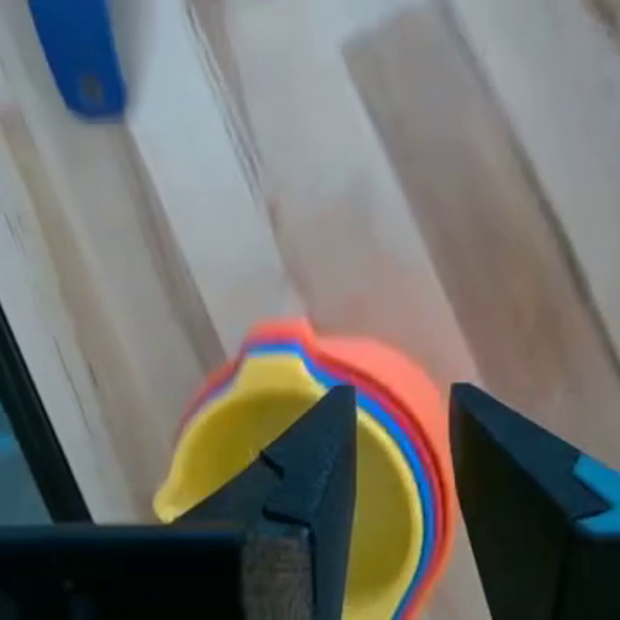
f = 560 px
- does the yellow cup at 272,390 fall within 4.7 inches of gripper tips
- yes
